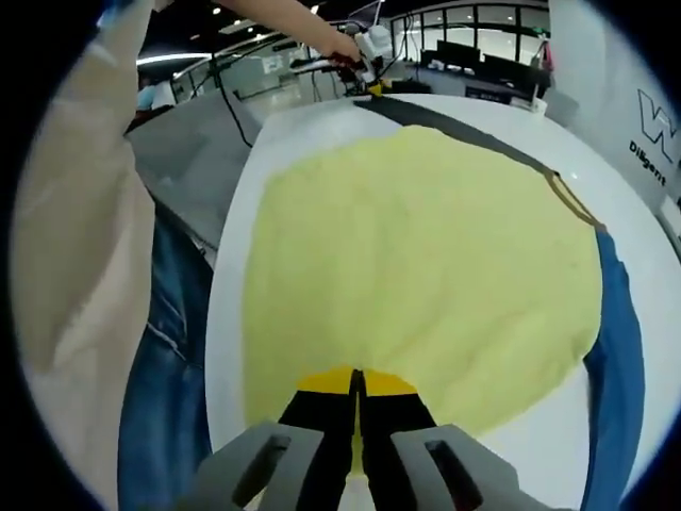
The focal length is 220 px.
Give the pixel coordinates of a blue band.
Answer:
(617, 341)

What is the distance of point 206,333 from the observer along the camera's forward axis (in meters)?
0.147

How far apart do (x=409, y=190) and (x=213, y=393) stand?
0.828 ft

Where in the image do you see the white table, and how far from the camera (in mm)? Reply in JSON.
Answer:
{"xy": [228, 319], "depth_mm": 152}

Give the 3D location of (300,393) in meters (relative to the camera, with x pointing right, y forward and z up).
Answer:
(-0.022, 0.081, -0.052)

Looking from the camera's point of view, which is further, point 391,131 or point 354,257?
point 391,131

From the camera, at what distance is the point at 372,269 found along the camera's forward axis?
0.544ft

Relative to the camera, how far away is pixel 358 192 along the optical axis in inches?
8.88

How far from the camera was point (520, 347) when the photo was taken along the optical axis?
115 millimetres

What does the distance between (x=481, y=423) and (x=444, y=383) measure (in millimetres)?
38

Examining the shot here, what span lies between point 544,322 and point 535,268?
0.165ft

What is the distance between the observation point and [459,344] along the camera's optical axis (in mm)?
125

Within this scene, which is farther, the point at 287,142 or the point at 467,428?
the point at 287,142

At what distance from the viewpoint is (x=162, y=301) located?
0.128 meters

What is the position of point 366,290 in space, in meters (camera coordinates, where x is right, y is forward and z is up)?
(0.009, 0.156, -0.016)

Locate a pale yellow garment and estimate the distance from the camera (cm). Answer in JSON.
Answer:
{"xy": [426, 256], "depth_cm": 16.8}

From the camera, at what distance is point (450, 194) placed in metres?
0.212

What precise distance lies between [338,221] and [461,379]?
15.9cm

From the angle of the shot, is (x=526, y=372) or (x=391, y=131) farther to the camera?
(x=391, y=131)

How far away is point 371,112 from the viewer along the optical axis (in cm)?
41.5
